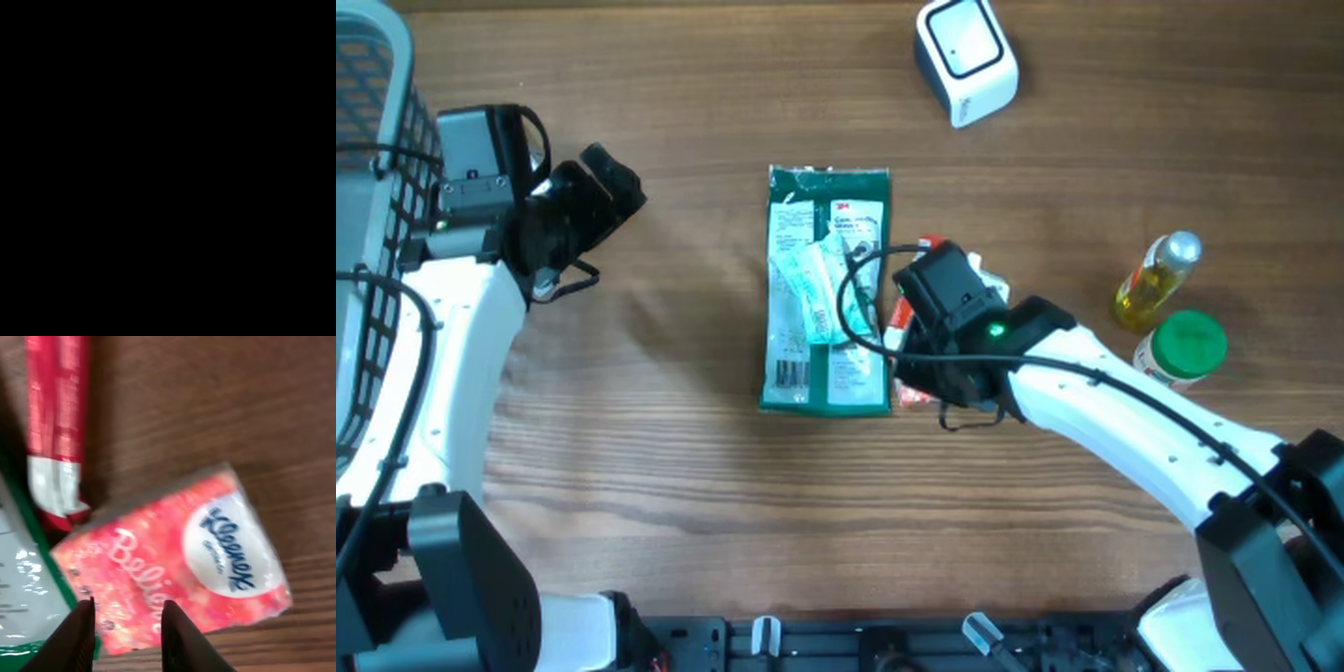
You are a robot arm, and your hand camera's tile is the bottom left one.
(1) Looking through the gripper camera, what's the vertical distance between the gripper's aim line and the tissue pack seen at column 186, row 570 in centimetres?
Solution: up: 0.7 cm
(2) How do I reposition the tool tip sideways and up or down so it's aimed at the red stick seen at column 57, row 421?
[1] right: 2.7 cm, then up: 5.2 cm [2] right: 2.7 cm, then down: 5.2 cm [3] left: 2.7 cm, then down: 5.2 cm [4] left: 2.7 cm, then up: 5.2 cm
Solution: [4] left: 2.7 cm, then up: 5.2 cm
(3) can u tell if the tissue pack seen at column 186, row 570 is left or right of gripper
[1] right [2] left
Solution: [1] right
